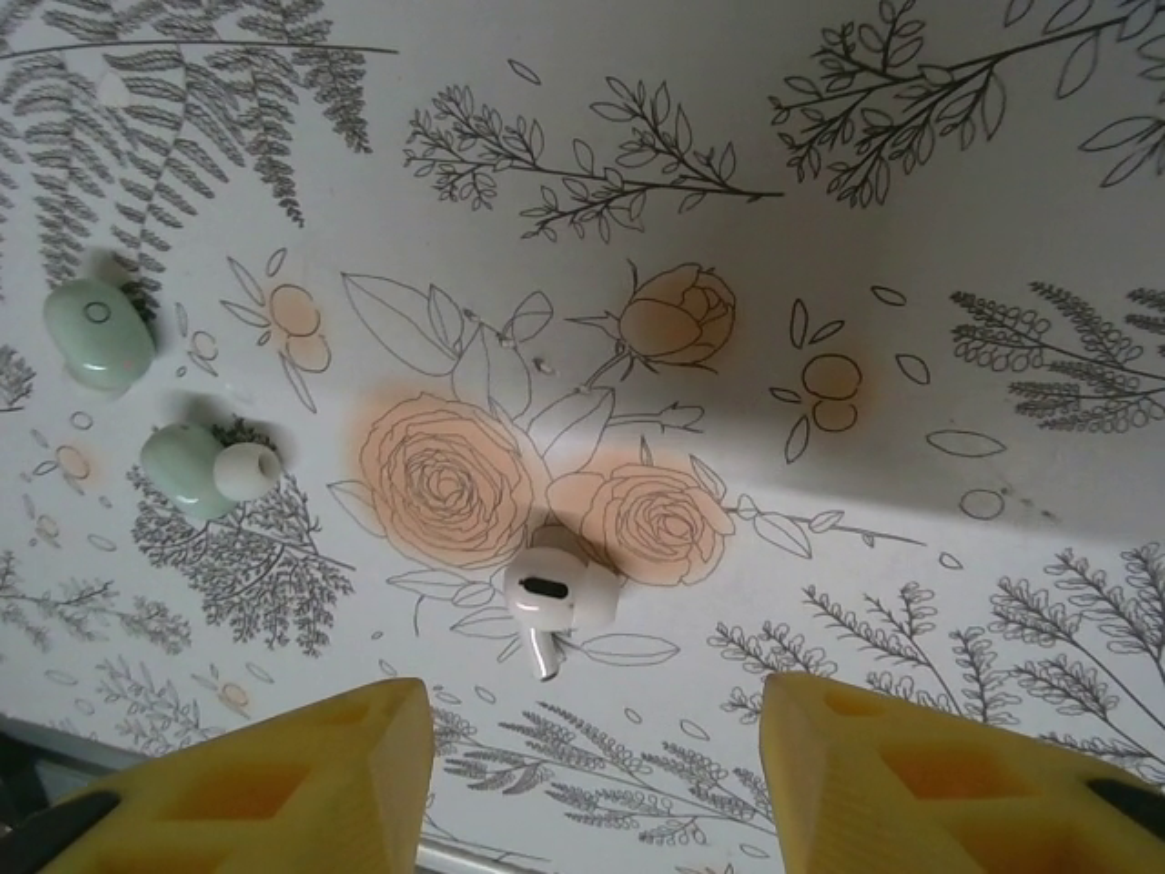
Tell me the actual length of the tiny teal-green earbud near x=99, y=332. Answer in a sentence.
In the real world, the longest dimension of the tiny teal-green earbud near x=99, y=332 is about 2.2 cm.
